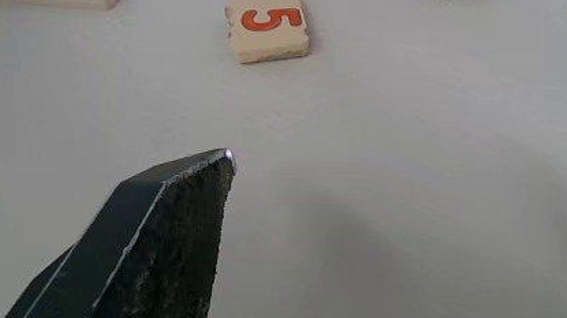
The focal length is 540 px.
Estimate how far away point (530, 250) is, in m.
0.123
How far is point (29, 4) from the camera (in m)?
0.205
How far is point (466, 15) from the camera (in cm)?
20.4
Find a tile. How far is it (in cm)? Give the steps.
Position in the image: (267, 22)
Endpoints: (229, 31), (305, 21)
Span in the image = √((305 − 229)² + (31 − 21)²) = 77 px
Real span ≈ 2.7 cm
Distance = focal length × real span ÷ span in the image = 540 × 2.7 ÷ 77 = 18.9 cm
